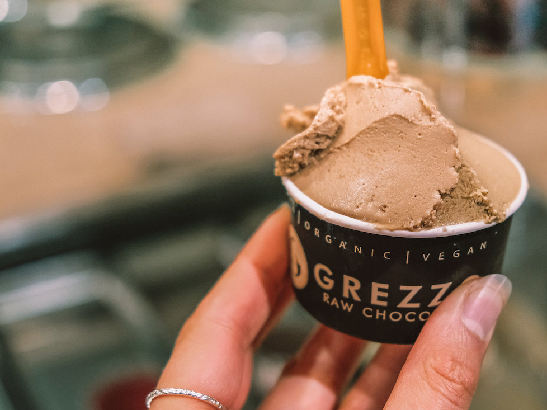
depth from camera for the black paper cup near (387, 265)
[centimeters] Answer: ~25.0 cm.
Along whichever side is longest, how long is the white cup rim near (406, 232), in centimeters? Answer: ~7.0 cm.
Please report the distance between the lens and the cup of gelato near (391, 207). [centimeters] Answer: ~24.5 cm.
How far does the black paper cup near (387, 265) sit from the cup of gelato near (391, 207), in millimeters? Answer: ~19 mm.
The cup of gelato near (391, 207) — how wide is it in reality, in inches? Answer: ~2.8 in.
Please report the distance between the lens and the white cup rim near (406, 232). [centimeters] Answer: ~24.2 cm.
